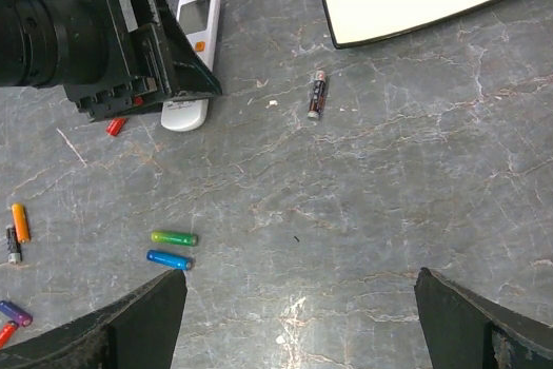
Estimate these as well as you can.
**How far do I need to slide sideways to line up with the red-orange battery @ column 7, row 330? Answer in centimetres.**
left: 28.9

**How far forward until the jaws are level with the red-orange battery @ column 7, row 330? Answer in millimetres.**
100

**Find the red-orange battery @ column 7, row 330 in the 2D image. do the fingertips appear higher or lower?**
higher

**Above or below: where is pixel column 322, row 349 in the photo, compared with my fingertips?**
below

